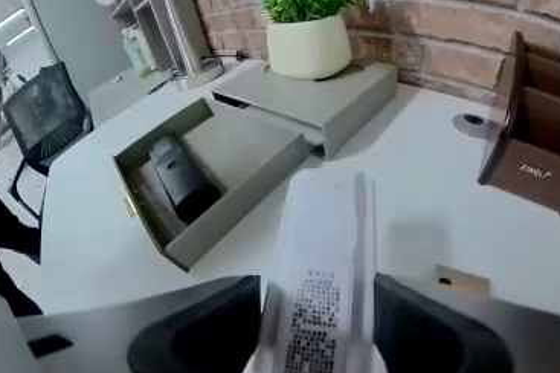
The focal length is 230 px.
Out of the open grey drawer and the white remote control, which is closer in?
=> the white remote control
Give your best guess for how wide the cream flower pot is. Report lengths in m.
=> about 0.077 m
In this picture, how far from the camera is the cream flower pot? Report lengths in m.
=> about 0.276 m
